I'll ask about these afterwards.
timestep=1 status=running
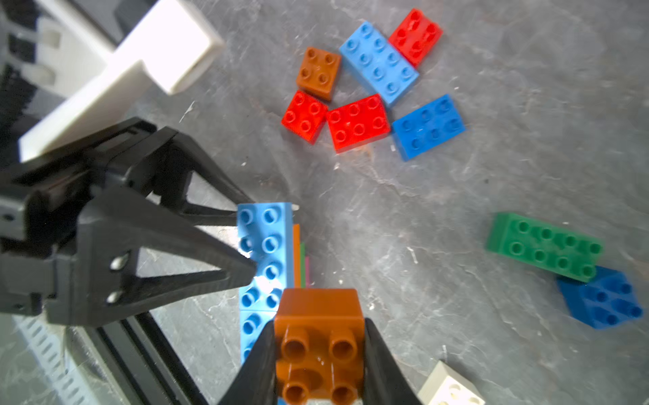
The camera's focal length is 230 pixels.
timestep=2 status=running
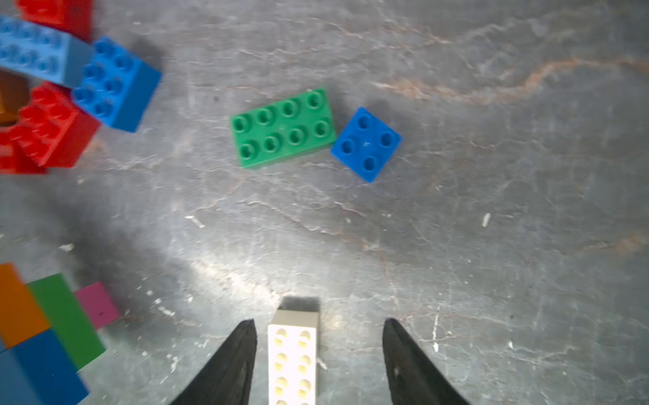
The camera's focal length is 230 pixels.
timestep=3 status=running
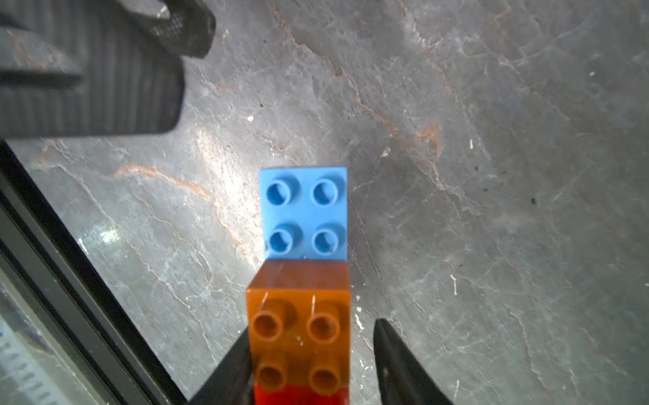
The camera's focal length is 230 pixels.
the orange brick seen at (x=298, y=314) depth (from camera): 69 millimetres
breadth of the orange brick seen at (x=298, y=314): 30 millimetres
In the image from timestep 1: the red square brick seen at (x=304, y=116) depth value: 199 millimetres
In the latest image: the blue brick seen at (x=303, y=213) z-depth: 82 millimetres
